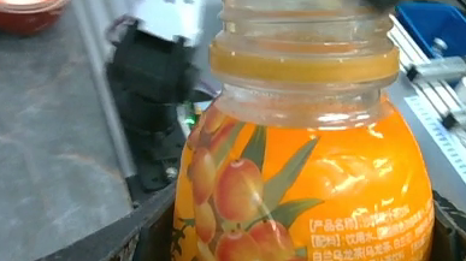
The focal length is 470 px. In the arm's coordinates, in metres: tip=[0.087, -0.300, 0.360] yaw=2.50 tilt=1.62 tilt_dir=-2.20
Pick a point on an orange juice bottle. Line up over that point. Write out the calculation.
Orange juice bottle: at (304, 208)
Going straight down, the gripper lands at: (299, 181)
Offset right in the image: about -0.014 m
Offset up in the image: about -0.040 m
Image right, in the arm's axes = (cos(yaw), sin(yaw)) = (cos(2.50), sin(2.50)) = (-0.801, 0.598)
Image up, in the arm's axes = (-sin(yaw), cos(yaw)) = (-0.598, -0.801)
Move = offset right * image right + offset up * image up = -0.014 * (-0.801, 0.598) + (-0.040) * (-0.598, -0.801) = (0.035, 0.024) m
Target = tip + move = (0.087, -0.300) + (0.035, 0.024) = (0.122, -0.276) m
Length of the move = sqrt(0.035^2 + 0.024^2) = 0.042 m
Already lined up (within 0.02 m)? 0.042 >= 0.02, so no
